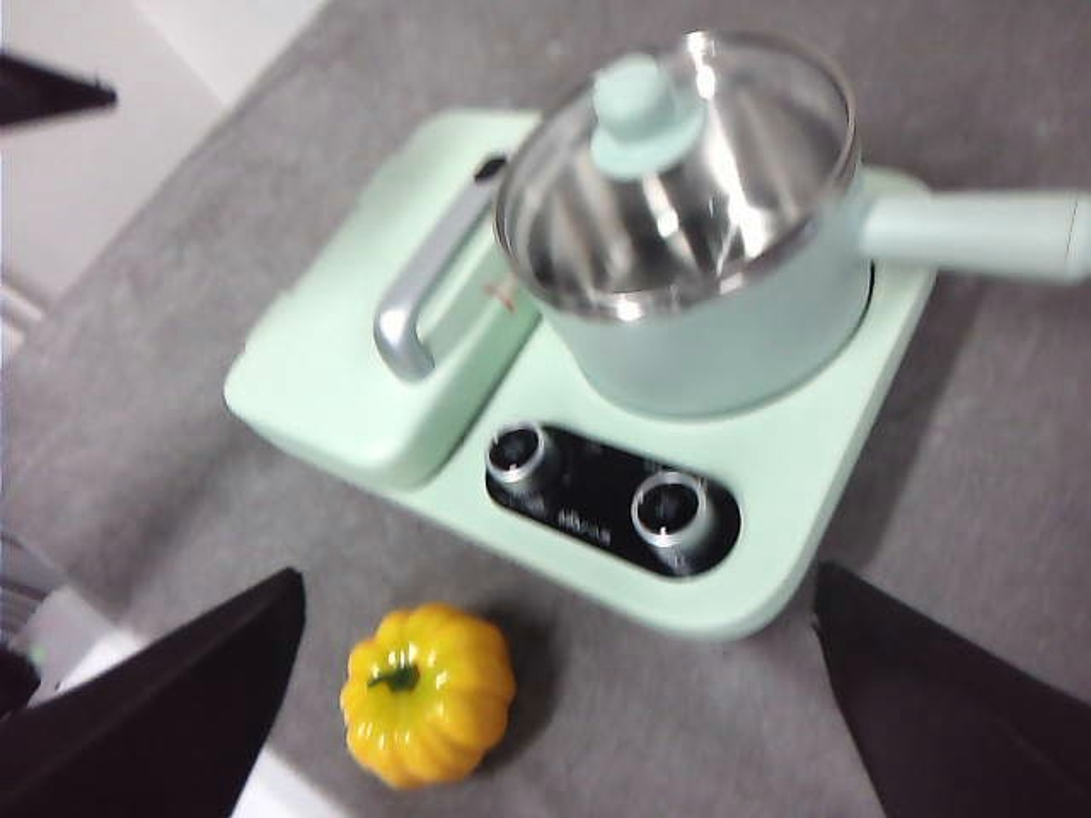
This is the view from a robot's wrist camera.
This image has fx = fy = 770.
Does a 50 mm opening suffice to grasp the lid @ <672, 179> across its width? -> no
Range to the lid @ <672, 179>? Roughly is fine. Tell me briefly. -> The lid @ <672, 179> is at a depth of 31 cm.
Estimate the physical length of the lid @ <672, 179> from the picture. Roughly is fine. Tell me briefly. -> The actual length of the lid @ <672, 179> is close to 15 cm.
